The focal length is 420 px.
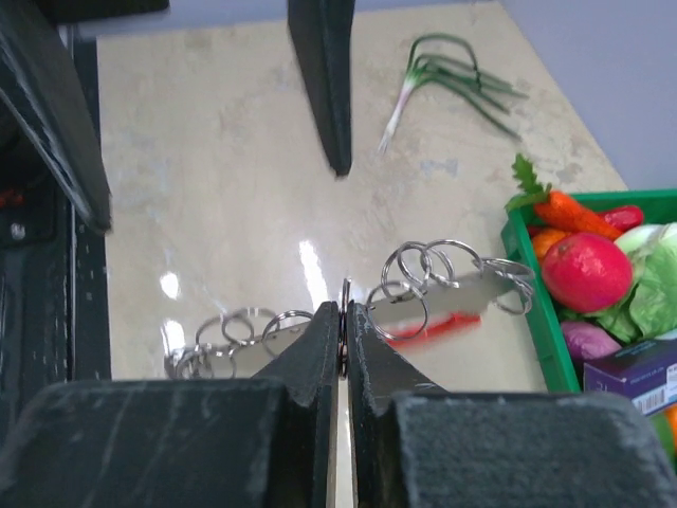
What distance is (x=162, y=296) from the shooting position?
464 millimetres

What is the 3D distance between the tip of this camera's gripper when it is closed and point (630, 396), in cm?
33.1

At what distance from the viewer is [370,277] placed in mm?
496

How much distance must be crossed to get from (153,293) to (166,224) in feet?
0.293

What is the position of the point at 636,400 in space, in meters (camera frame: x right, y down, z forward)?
(0.249, 0.121, 0.354)

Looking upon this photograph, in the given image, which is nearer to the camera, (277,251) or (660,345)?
(660,345)

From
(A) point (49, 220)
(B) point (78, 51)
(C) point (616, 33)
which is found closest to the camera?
(A) point (49, 220)

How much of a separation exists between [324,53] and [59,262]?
1.562ft

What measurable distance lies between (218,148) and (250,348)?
28.0 centimetres

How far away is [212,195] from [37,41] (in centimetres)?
42.6

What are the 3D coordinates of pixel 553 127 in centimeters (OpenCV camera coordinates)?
(31.8, -20.4, 63.5)

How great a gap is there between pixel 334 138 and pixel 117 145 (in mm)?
527

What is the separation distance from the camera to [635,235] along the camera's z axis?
18.75 inches

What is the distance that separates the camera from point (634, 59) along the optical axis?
0.553 m

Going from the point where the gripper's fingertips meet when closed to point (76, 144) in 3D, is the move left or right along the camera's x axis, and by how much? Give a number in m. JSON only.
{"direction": "left", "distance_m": 0.075}

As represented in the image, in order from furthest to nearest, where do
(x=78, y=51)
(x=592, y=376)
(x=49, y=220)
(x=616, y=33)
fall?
(x=78, y=51) → (x=616, y=33) → (x=49, y=220) → (x=592, y=376)

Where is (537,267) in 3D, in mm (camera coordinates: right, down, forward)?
(208, 7, 450)

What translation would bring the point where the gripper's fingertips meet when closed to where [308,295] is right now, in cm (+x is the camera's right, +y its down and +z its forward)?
(-4.3, 2.3, 33.0)

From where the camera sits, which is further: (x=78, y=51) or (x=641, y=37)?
(x=78, y=51)

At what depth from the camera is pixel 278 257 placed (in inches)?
19.58

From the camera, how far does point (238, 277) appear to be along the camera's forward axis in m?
0.482

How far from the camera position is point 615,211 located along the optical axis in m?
0.510

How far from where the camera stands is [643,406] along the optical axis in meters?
0.358

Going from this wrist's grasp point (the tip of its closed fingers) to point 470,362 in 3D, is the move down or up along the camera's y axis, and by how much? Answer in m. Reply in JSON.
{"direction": "down", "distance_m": 0.096}

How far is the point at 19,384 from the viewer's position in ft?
1.333

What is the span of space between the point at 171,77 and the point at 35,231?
291mm

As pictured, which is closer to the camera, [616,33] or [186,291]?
[186,291]
